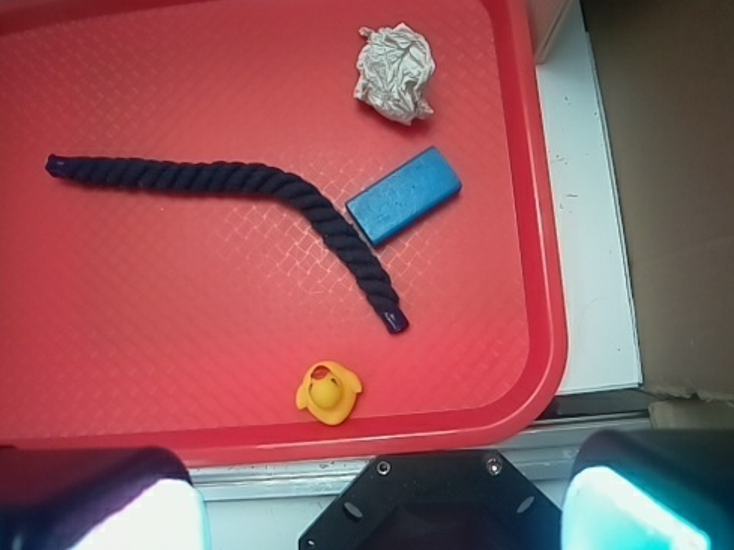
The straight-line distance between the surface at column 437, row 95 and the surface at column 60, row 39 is 9.8 inches.
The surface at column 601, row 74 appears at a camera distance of 11.7 inches.
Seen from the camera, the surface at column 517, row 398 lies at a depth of 10.6 inches.
